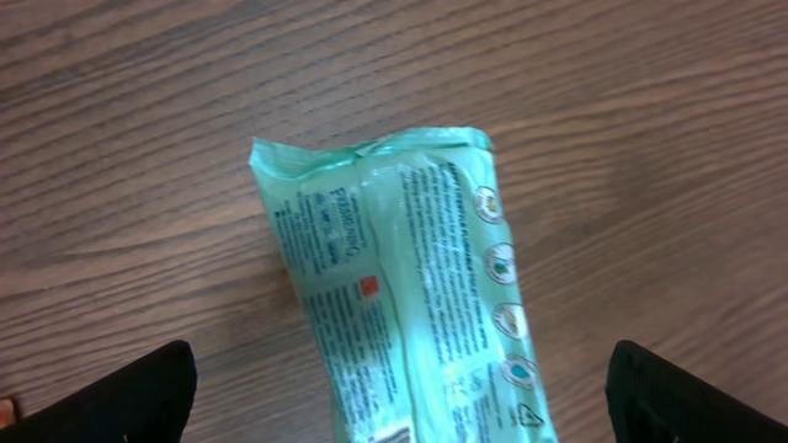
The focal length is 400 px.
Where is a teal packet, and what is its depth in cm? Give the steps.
Pixel: (384, 209)
Endpoints: (307, 312), (515, 265)
Size in the image = sqrt((515 - 307)**2 + (312 - 265)**2) = 213 px
Real size ~ 6.3 cm
Distance from the camera = focal length * real size / size in the image = 400 * 6.3 / 213 = 11.8 cm
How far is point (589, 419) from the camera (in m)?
0.254
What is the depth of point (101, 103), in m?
0.199
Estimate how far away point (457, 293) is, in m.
0.120
